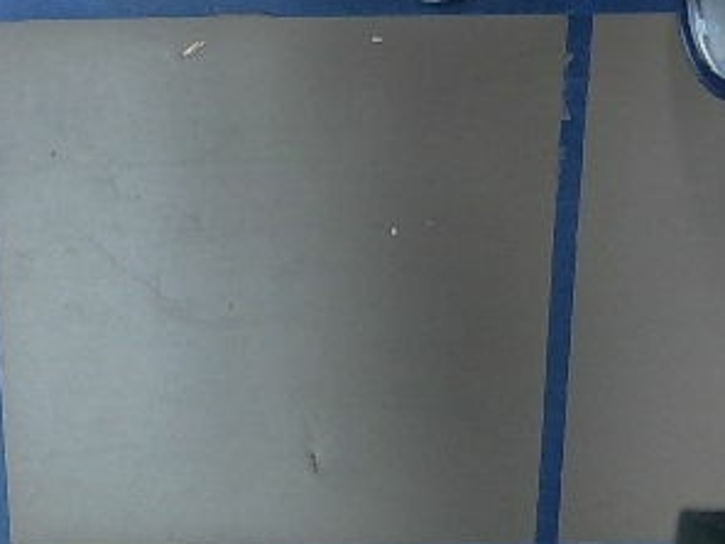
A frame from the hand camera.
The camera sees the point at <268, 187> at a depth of 45.8 cm.
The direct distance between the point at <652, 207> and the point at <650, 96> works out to 4.5 cm.
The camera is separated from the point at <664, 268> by 48.5 cm.
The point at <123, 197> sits 45.2 cm from the camera.
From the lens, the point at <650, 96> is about 46.5 cm away.
